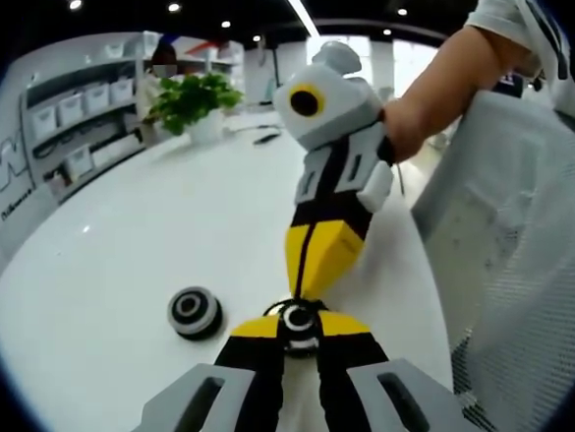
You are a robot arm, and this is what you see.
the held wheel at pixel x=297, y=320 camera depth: 0.120 metres
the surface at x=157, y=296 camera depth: 0.162 metres
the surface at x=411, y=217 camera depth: 0.228 metres
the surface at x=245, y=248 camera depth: 0.213 metres
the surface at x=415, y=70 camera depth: 3.353 metres
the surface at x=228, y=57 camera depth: 3.241 metres
